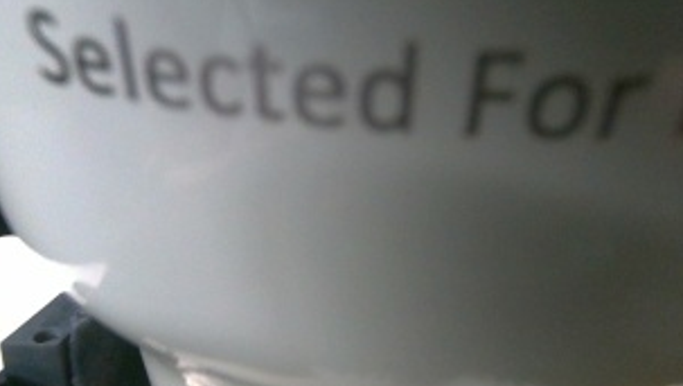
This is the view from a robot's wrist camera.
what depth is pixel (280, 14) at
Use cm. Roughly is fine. Approximately 4 cm
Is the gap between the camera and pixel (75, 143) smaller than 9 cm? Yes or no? Yes
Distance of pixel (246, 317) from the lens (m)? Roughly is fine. Approximately 0.05 m
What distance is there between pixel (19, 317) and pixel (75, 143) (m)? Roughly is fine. Approximately 0.38 m
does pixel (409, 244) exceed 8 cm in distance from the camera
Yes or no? No
